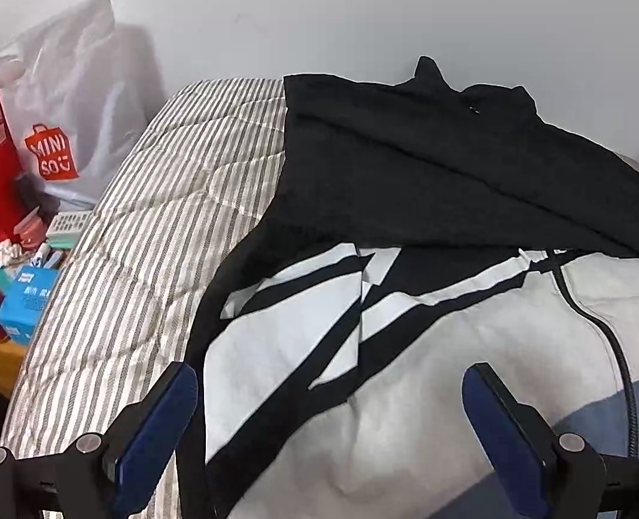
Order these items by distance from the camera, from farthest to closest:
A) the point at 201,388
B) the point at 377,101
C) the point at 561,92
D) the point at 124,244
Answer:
the point at 561,92, the point at 377,101, the point at 124,244, the point at 201,388

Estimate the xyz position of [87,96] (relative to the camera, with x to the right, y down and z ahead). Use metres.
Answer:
(-0.321, -0.225, 0.397)

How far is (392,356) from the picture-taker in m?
0.21

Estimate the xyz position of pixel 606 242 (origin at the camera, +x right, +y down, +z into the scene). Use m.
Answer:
(0.318, -0.021, 0.316)

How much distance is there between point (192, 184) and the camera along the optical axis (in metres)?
0.31

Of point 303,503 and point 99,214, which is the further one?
point 99,214

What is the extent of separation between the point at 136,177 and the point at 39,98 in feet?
0.83

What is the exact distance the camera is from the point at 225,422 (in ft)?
0.51

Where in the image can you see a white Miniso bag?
(73, 109)

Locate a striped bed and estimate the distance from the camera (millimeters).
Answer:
(157, 240), 259 millimeters

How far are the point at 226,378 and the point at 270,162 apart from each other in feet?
0.74

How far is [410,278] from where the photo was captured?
254 mm

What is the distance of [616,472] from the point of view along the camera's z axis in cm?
5.2

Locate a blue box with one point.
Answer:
(31, 300)

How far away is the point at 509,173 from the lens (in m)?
0.38

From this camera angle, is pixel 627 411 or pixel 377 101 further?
pixel 377 101

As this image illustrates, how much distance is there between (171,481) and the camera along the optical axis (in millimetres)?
148

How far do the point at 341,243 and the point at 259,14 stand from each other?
1.291 ft

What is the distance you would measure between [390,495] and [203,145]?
34.7 centimetres

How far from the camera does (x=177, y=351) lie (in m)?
0.20
